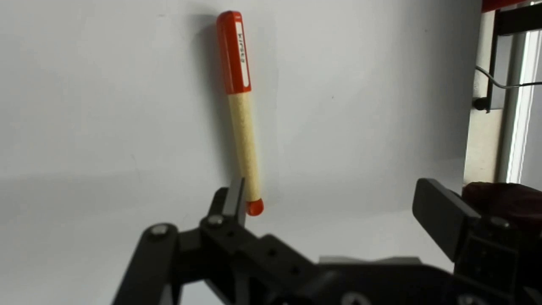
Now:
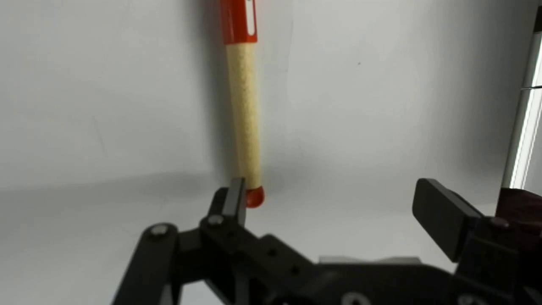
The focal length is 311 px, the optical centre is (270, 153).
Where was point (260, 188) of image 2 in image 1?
[259, 200]
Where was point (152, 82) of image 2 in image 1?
[173, 126]
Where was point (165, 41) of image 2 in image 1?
[182, 95]
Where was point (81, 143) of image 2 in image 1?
[123, 176]
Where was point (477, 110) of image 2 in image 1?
[435, 125]
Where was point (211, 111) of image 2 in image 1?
[219, 144]
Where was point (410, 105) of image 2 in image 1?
[377, 126]
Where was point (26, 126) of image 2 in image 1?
[84, 166]
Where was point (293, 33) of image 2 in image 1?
[279, 79]
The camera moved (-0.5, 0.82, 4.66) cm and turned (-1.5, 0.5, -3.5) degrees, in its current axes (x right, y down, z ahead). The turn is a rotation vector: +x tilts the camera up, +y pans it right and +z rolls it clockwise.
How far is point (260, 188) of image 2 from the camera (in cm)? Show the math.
Match in image 1: (259, 200)
Lens distortion: small
Corrected for the turn = (259, 200) rotated by (1.5, -0.5, 3.5) degrees = (254, 191)
Parallax in x = 254 - 260 = -6 px, too small to triangulate
Depth by eye ≈ 17.0 cm
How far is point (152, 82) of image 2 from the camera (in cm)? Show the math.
Match in image 1: (173, 126)
Lens distortion: small
Corrected for the turn = (173, 126) rotated by (1.5, -0.5, 3.5) degrees = (172, 112)
Parallax in y = 112 - 82 = 30 px
Pixels from centre = 112 - 153 = -41 px
Depth = (focal length · move down - pixels from centre · move ahead) / parallax = (311 · 0.82 - (-41) · 4.66) / 30 = (255.02 - (-191.06)) / 30 = 446.08 / 30 = 14.9 cm
